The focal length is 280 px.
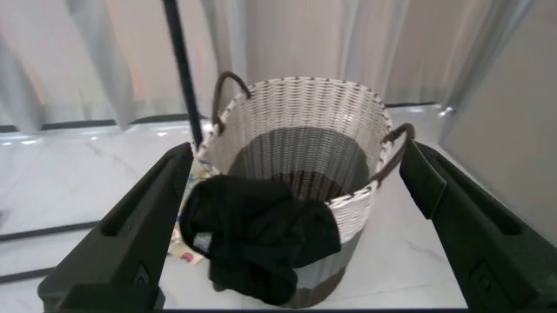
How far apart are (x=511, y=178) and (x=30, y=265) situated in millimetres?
1536

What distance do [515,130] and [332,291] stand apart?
84.0 cm

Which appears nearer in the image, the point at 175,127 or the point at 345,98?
the point at 345,98

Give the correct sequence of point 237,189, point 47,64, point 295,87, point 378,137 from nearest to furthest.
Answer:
1. point 237,189
2. point 378,137
3. point 295,87
4. point 47,64

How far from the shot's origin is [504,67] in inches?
39.22

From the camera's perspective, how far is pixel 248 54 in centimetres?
112.6

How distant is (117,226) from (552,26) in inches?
49.60

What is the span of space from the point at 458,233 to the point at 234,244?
258 millimetres

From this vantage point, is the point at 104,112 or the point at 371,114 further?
the point at 104,112

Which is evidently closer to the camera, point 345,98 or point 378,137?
point 378,137

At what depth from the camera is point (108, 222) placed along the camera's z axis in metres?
0.122

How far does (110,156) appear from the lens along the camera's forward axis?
1129mm

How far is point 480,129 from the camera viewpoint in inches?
42.52

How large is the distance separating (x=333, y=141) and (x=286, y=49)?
61.5 centimetres

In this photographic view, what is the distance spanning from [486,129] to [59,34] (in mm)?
1684

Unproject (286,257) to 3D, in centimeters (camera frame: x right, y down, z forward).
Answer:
(1.3, 12.9, 35.7)

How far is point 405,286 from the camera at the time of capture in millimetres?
764

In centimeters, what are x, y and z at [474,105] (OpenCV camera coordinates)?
(78.9, -20.3, 110.4)

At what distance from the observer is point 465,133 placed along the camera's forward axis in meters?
1.145

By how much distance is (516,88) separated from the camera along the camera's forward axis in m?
0.956

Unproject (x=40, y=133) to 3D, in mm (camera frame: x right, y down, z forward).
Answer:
(-1036, -101, 1220)

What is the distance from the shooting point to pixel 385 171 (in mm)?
420

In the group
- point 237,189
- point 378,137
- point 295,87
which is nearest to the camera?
point 237,189
